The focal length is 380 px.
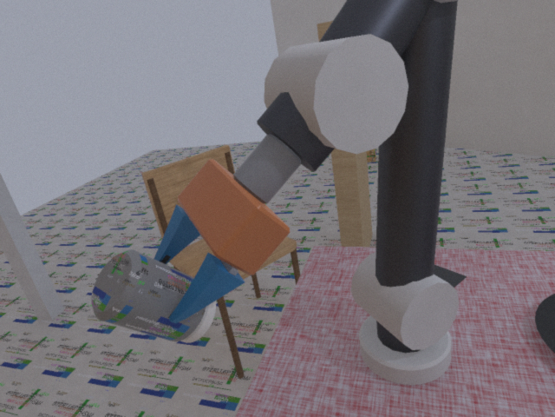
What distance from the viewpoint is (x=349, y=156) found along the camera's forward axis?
1.91 m

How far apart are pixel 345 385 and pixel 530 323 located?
0.32m

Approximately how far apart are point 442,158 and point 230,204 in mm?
271

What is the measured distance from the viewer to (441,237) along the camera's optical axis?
2336 mm

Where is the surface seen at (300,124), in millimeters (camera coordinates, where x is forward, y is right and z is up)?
(349, 21, 77)

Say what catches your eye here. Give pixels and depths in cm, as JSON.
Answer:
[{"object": "jar", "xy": [146, 298], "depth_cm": 34.9}]

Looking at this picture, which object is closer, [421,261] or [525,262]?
[421,261]

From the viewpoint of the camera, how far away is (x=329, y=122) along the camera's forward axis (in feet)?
1.09

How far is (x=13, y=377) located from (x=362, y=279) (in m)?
2.00

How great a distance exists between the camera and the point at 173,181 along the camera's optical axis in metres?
1.63

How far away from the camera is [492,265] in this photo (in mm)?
755

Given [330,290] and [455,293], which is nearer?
[455,293]

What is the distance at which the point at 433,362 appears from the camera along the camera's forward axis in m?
0.52

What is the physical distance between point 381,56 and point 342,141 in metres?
0.08

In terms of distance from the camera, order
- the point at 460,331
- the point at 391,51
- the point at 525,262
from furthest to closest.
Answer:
1. the point at 525,262
2. the point at 460,331
3. the point at 391,51

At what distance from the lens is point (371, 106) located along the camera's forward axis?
13.58 inches

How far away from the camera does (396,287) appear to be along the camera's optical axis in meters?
0.51

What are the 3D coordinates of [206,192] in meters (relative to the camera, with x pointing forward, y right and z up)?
(0.385, -0.072, 0.016)
